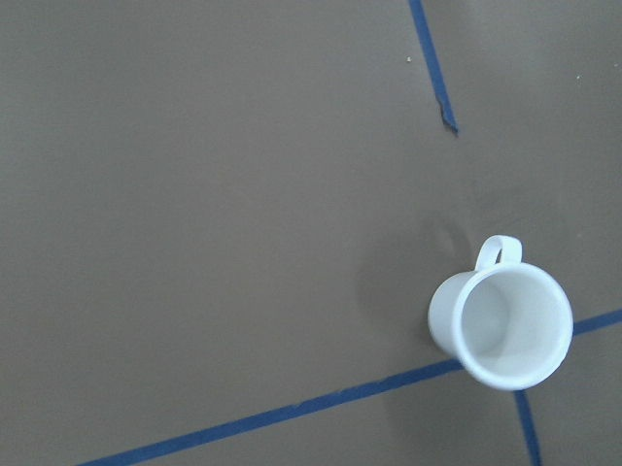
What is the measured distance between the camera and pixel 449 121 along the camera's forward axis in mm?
345

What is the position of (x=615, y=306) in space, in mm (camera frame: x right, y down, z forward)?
(234, 55, 345)

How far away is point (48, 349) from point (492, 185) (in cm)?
34.2

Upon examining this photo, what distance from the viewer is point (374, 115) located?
34.1 centimetres

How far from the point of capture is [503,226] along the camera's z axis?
34.2cm

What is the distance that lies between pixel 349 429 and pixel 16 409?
0.23 m

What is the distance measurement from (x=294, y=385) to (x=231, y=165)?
0.543ft

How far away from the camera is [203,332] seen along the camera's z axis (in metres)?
0.32

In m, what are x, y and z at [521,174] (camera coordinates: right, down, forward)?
(0.161, -0.047, 0.346)

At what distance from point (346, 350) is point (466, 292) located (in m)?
0.10

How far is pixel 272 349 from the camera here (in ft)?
1.06

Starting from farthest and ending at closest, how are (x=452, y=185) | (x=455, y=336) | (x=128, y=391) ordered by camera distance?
(x=452, y=185) > (x=128, y=391) > (x=455, y=336)

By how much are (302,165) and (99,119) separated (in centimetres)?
15.0

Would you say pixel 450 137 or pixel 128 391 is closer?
pixel 128 391

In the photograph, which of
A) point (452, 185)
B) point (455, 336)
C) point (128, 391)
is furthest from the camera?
point (452, 185)

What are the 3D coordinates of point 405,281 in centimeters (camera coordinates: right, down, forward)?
(7.0, 3.4, 33.4)

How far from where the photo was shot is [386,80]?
1.129 ft

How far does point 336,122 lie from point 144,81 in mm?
145

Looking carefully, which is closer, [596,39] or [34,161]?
[34,161]

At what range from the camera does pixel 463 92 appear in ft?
1.14

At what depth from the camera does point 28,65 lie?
0.33m

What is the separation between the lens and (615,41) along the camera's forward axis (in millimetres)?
361
